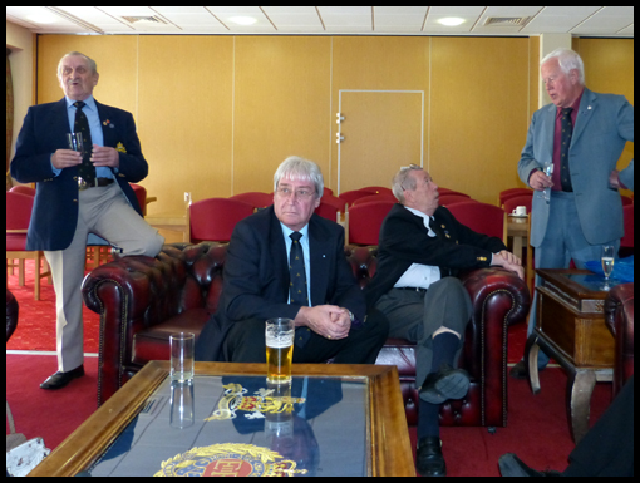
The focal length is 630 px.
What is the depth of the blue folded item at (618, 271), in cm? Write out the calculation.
Edge pixels: (585, 267), (633, 260)
True size: about 21.6 cm
Apparent size = sqrt((633 - 585)^2 + (267 - 260)^2) = 49 px
Depth = focal length * true size / apparent size = 630 * 21.6 / 49 = 277.7 cm
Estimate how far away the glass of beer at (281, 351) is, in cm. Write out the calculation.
Edge pixels: (279, 317), (279, 385)
True size: about 20.8 cm
Apparent size = 385 - 317 = 68 px
Depth = focal length * true size / apparent size = 630 * 20.8 / 68 = 192.7 cm
